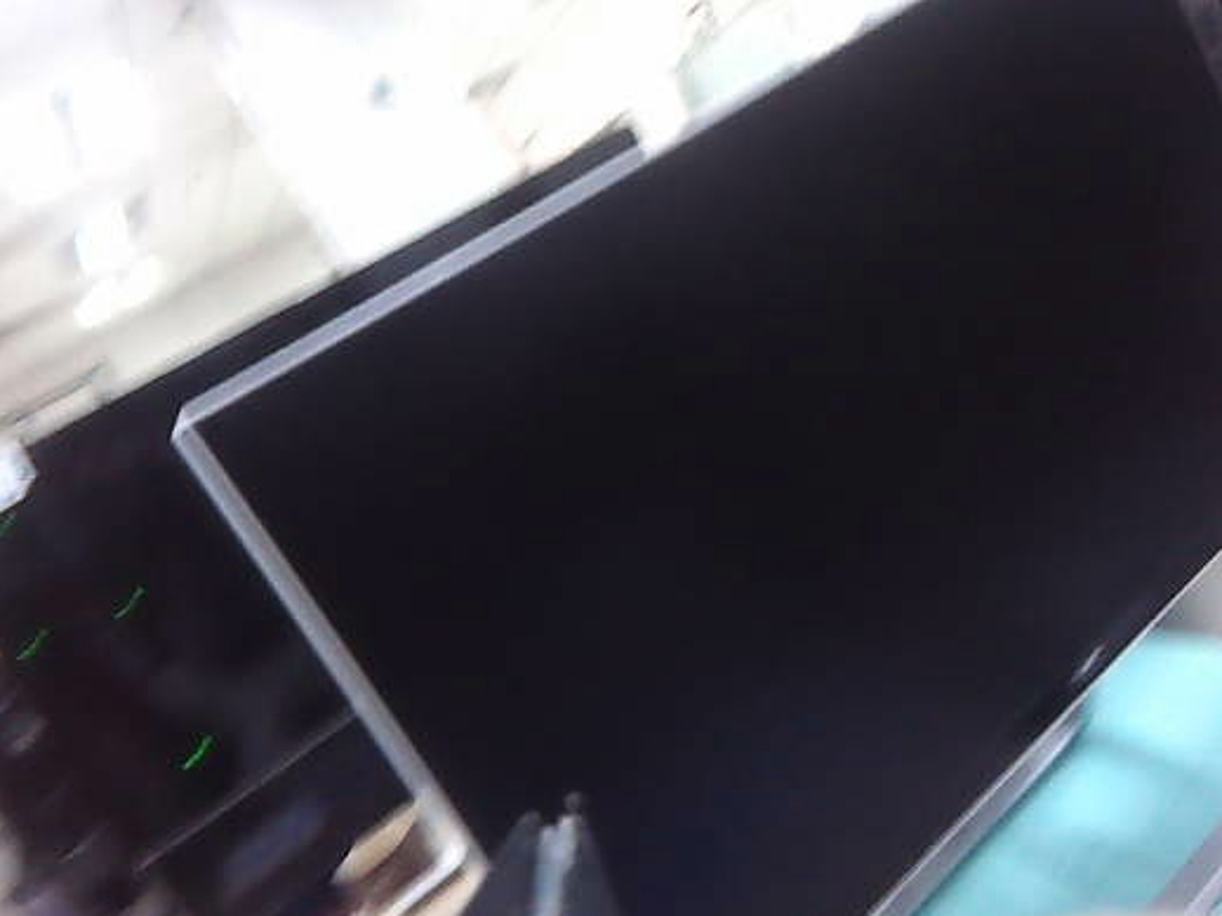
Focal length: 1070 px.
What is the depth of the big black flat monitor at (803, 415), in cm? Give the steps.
True size ≈ 30.9 cm
Edge pixels: (652, 160), (1009, 764)
Size in the image = √((1009 − 652)² + (764 − 160)²) = 702 px
Distance from the camera = focal length × true size ÷ size in the image = 1070 × 30.9 ÷ 702 = 47.1 cm
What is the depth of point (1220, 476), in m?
0.544
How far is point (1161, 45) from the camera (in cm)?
53.7
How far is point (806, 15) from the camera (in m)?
4.932
